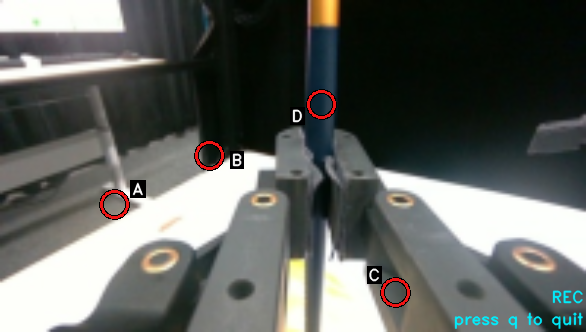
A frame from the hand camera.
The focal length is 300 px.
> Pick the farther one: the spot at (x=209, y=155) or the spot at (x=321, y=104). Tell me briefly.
The spot at (x=209, y=155) is farther.
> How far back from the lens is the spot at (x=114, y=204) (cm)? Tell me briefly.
161.7cm.
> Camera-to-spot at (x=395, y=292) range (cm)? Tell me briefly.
Close to 7.3cm.
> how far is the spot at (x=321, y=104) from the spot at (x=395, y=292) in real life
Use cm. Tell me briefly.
I get 5.8cm.
